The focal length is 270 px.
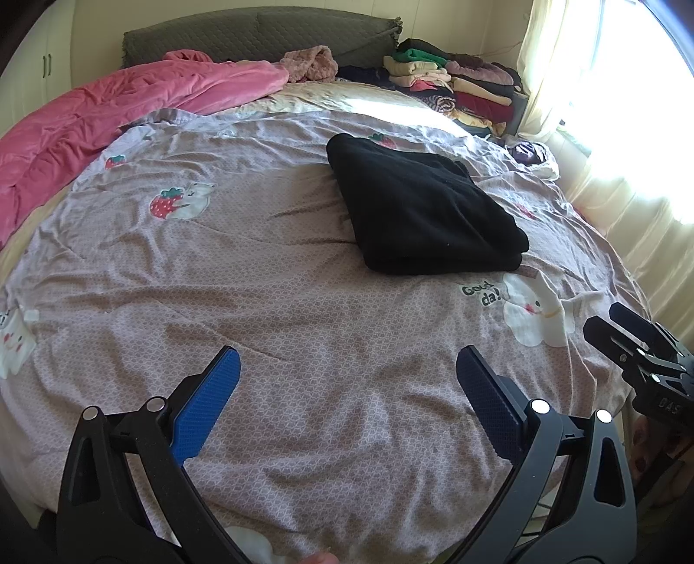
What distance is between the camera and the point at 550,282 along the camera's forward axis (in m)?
0.259

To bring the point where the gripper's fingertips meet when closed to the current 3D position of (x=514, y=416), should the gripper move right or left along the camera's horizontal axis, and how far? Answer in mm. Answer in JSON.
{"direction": "right", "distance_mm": 49}

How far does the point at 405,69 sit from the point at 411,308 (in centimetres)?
187.8

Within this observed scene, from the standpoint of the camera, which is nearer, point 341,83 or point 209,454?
point 209,454

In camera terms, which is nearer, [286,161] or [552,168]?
[286,161]

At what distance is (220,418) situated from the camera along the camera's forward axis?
5.24 inches

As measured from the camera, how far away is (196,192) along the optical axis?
298 mm

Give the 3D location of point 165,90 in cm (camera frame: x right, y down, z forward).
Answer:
(-54.7, -56.2, 51.8)

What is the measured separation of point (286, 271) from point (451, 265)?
0.509 feet

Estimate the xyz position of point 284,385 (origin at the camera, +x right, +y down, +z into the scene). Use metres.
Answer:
(-0.039, 0.070, 0.158)

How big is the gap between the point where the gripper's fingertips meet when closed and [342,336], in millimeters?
60

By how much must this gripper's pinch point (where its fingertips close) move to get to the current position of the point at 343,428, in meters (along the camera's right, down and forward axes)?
(-0.002, 0.057, 0.014)

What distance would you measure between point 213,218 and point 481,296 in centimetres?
29.4

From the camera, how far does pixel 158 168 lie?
0.336m

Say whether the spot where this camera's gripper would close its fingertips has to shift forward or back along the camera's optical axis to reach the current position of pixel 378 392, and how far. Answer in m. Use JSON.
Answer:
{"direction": "forward", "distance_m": 0.032}

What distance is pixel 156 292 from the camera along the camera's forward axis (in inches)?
7.15

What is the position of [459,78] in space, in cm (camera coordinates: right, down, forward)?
(76.7, -135.0, 132.8)

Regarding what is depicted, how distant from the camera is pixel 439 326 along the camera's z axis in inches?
7.98

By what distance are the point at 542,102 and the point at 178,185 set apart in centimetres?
213.8

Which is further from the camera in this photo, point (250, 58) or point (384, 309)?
point (250, 58)

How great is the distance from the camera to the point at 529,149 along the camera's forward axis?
1269mm

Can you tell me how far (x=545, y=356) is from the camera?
20.3 centimetres

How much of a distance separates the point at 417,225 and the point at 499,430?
0.609ft

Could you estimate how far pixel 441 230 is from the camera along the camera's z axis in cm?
23.4

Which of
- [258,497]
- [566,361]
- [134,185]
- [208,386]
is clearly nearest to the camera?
[208,386]

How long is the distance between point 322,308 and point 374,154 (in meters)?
0.212

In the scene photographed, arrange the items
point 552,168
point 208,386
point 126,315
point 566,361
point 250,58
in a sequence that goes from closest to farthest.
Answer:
1. point 208,386
2. point 126,315
3. point 566,361
4. point 552,168
5. point 250,58
